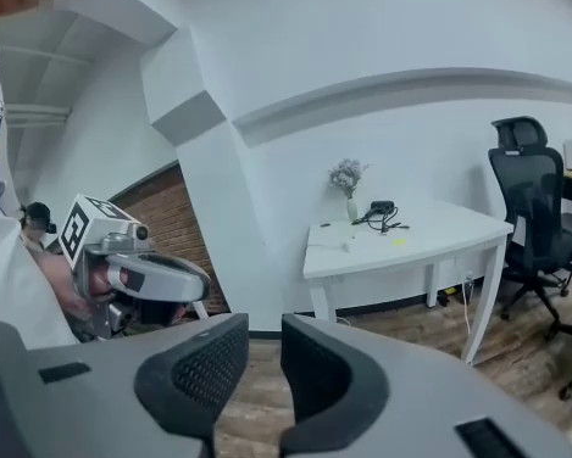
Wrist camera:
In camera coordinates, point column 216, row 185 has a depth of 40.5 inches.
The camera is separated from point column 218, row 327 by 3.4 inches.
In the comparison between point column 296, row 356 and point column 201, row 182, the closer to the camera is point column 296, row 356.
The nearer to the camera, of point column 167, row 338 and point column 318, row 189, is point column 167, row 338.
